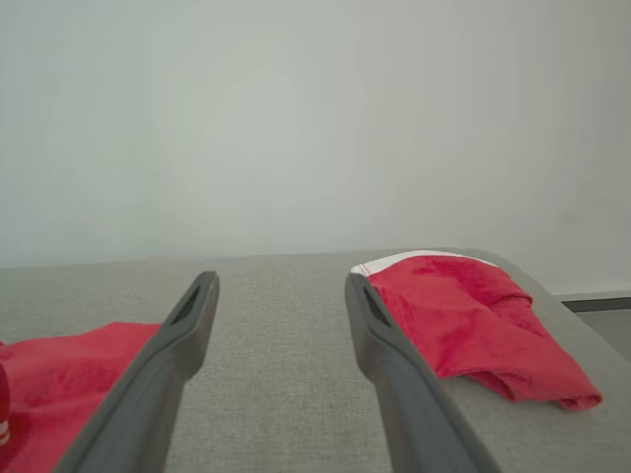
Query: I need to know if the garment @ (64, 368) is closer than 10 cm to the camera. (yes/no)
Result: no
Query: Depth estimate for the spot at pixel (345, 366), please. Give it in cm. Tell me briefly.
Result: The range from the camera to the spot at pixel (345, 366) is 27.3 cm.
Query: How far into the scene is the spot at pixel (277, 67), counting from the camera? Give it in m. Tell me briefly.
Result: The depth of the spot at pixel (277, 67) is 0.568 m.
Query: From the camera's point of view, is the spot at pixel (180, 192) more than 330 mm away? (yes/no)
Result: yes
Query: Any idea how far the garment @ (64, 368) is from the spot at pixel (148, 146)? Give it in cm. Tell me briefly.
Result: The Euclidean distance from the garment @ (64, 368) to the spot at pixel (148, 146) measures 50.0 cm.
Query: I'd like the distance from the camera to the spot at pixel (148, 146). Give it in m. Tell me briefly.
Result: The spot at pixel (148, 146) has a depth from the camera of 0.603 m.
